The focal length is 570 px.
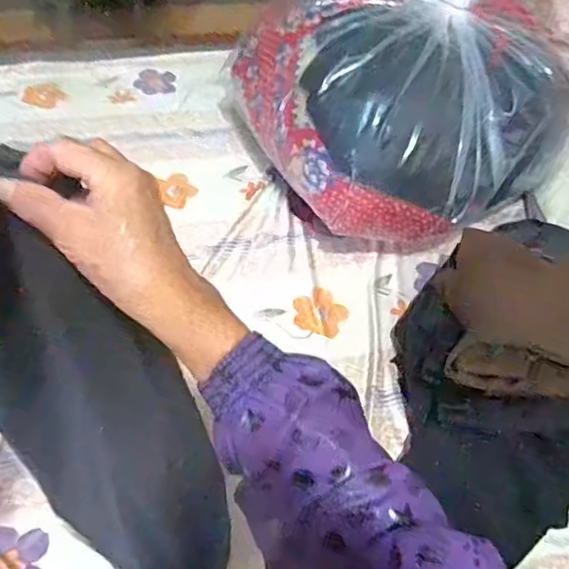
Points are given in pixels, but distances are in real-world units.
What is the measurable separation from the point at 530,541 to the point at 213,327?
2.153 ft

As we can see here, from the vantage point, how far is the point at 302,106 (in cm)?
99.7

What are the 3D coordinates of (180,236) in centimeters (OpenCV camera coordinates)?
(-20.3, -9.5, 110.8)

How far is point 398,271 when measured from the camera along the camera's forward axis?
1.107 m

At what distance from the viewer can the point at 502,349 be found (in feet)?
2.504

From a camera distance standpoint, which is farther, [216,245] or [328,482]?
[216,245]

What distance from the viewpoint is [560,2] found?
1202 millimetres

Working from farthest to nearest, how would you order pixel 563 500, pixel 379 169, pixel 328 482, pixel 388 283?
pixel 388 283, pixel 379 169, pixel 563 500, pixel 328 482

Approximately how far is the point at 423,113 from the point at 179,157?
22.30 inches

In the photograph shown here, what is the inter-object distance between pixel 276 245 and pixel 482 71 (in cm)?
48.1

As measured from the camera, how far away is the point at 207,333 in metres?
0.321

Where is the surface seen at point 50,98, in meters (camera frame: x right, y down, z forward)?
(-0.550, -0.438, 1.335)

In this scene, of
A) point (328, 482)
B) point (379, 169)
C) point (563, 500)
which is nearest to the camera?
point (328, 482)

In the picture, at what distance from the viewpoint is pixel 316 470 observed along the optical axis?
0.307 meters

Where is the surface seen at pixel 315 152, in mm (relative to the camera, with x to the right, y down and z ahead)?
(55, -229, 986)

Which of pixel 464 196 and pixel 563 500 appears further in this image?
pixel 464 196

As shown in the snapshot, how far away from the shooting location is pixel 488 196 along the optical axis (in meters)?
1.043

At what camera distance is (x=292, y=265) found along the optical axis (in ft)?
3.617

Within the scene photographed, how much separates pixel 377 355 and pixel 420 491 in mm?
658

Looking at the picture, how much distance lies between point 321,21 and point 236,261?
45.9cm

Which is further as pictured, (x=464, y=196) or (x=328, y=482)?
(x=464, y=196)

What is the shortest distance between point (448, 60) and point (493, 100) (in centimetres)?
10.4

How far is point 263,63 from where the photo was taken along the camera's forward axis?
1.084m
